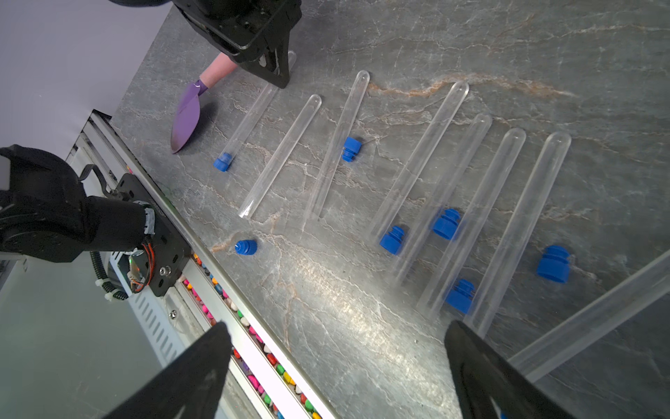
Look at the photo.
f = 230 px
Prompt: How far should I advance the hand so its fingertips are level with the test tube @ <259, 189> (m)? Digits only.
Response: 0.182

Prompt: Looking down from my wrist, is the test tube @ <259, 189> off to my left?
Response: Yes

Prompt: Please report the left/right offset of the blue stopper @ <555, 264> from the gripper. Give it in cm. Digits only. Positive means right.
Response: +14.2

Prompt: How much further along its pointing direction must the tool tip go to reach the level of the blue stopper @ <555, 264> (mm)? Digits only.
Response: 60

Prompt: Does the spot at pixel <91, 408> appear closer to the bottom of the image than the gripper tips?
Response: Yes

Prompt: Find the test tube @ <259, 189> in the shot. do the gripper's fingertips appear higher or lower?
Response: Lower

